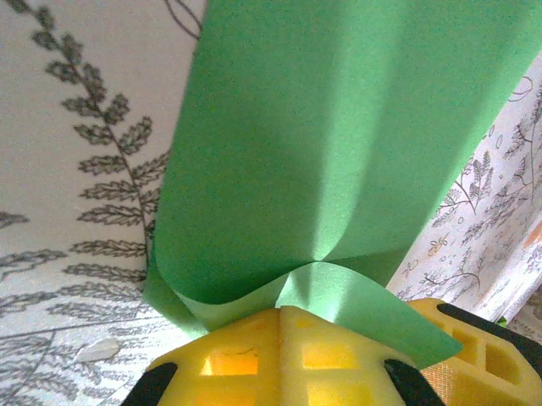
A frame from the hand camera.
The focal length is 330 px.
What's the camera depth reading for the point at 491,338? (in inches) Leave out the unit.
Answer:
4
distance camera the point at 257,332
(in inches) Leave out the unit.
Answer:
3
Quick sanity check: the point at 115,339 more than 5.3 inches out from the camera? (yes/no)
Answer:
No.
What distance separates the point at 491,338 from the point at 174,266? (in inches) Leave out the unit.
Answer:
4
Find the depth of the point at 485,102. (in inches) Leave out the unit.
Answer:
4
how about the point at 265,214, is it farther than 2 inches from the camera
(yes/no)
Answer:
Yes.
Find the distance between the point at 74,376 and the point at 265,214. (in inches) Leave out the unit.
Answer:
2
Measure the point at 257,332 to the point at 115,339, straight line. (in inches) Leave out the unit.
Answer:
1
